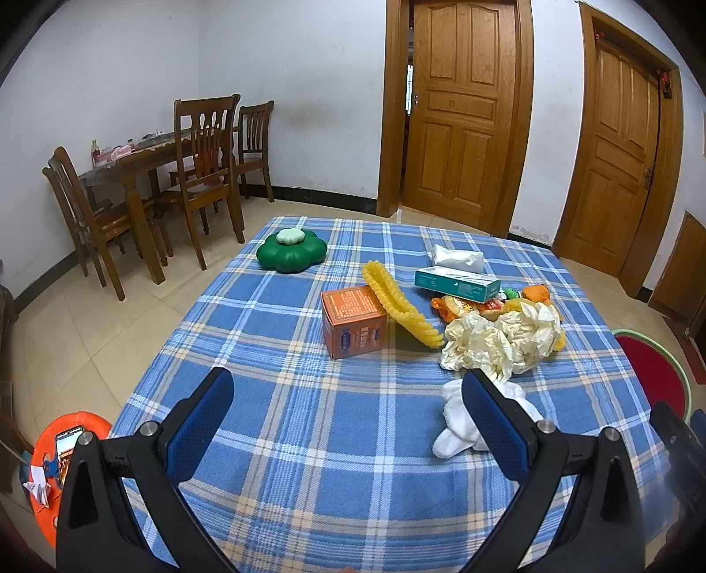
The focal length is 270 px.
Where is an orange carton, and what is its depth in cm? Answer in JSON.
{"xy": [354, 315], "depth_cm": 22.0}
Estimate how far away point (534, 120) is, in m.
1.127
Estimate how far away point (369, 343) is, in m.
0.237
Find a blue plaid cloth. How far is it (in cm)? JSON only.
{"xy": [320, 472], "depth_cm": 15.4}
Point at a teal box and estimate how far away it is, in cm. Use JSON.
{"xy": [474, 287], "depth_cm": 25.5}
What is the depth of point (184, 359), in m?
0.224
